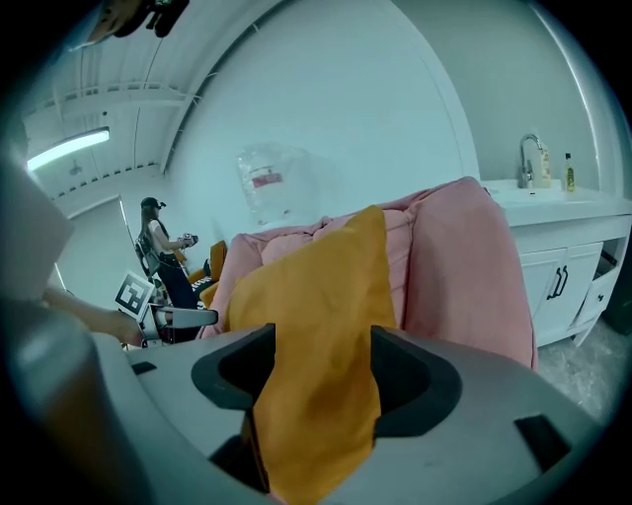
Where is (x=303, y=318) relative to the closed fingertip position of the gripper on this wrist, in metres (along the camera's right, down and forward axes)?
(-0.009, 0.015, 0.044)

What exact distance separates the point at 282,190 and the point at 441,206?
822 millimetres

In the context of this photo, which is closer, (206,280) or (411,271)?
(411,271)

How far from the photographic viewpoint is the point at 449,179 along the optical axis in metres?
0.57

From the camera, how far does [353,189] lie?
0.83 meters

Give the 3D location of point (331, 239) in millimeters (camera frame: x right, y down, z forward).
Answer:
(16, -18, 187)

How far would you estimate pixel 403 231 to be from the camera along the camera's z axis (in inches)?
9.36

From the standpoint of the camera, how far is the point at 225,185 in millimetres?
1345

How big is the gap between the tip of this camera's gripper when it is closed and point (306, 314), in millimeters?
45

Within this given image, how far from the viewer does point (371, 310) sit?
134mm

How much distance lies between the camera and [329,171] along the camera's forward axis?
2.783 ft

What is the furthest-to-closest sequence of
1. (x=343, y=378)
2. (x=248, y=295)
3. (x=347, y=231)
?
1. (x=248, y=295)
2. (x=347, y=231)
3. (x=343, y=378)

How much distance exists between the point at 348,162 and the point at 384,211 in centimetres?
68.9

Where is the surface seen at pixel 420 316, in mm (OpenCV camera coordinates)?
(143, 89, 178)

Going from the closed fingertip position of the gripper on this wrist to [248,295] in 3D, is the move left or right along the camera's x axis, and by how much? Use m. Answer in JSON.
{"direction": "left", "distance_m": 0.105}

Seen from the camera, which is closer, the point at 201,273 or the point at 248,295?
the point at 248,295

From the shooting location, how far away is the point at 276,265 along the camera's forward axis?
8.51 inches

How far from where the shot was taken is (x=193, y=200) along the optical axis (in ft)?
6.04

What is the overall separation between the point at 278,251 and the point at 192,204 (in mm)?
2577

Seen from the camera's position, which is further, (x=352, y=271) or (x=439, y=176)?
(x=439, y=176)

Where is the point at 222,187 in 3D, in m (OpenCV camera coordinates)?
(-1.046, -0.718, 1.383)

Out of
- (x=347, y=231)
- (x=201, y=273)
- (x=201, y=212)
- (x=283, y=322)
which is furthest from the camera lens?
(x=201, y=273)

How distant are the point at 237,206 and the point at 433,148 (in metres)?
1.63

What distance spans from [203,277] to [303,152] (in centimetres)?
244.6

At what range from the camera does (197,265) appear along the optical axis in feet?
7.93

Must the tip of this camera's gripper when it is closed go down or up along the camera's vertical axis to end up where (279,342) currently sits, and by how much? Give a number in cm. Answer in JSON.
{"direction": "down", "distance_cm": 4.8}

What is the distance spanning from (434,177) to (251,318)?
0.94m
